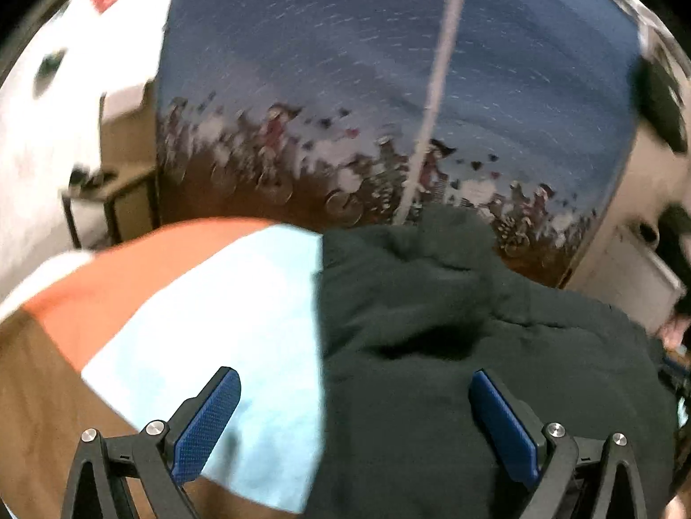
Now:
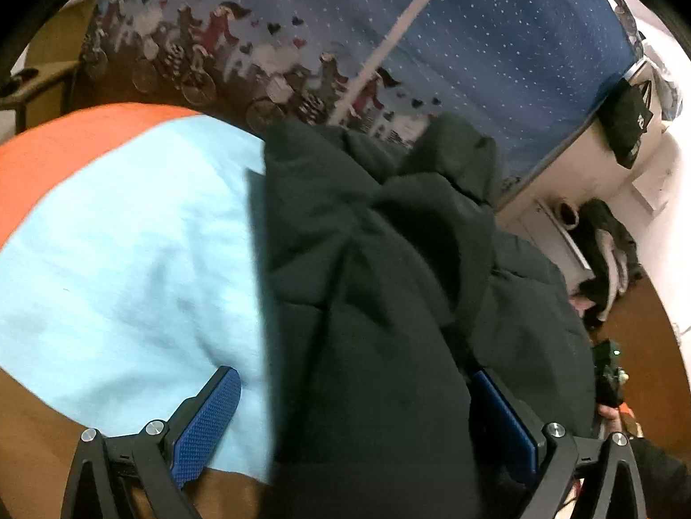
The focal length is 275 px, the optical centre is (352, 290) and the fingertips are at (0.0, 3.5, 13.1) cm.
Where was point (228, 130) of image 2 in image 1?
[296, 238]
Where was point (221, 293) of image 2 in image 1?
[290, 380]
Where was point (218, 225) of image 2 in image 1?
[288, 326]
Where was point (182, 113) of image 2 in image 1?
[255, 228]
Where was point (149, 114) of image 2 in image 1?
[228, 230]
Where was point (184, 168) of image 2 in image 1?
[258, 280]
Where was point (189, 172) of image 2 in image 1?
[262, 283]
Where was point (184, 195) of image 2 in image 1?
[259, 303]
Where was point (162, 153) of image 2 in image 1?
[238, 267]
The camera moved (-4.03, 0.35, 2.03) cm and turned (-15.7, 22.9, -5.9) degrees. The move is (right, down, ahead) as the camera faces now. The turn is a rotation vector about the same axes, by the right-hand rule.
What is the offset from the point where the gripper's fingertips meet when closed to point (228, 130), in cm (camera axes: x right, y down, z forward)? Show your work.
Match in image 1: (296, 238)
Lens distortion: too large to triangulate
Depth ≈ 17.9 cm
Right of the camera ≈ -10.1 cm
Down from the camera ≈ -12.9 cm
Offset = (right, down, depth) - fingertips = (-10.1, -12.9, 17.9) - (0.0, 3.5, 13.1) = (-10.1, -16.4, 4.8) cm
Would closing now pinch that exact spot? no
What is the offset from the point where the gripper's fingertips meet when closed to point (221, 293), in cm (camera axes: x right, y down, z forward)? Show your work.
Match in image 1: (290, 380)
Lens distortion: too large to triangulate
Depth ≈ 11.6 cm
Right of the camera ≈ -6.0 cm
Down from the camera ≈ 0.2 cm
Offset = (right, down, depth) - fingertips = (-6.0, 0.2, 11.6) - (0.0, 3.5, 13.1) = (-6.0, -3.3, -1.5) cm
Would closing now pinch that exact spot? no
